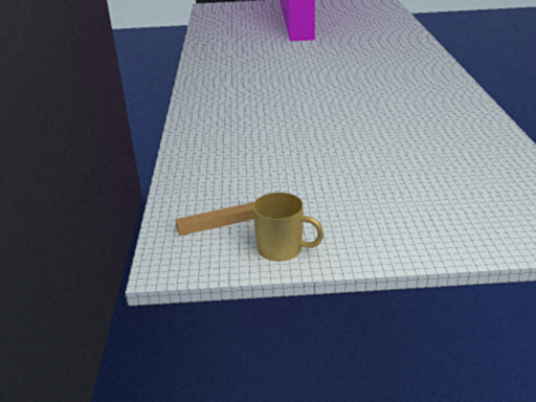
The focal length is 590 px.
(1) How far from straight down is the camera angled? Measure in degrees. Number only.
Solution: 58
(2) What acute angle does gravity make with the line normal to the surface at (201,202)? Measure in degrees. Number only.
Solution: 0
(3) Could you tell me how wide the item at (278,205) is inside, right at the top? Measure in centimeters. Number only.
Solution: 7.7
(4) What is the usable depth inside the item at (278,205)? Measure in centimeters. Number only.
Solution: 7.9
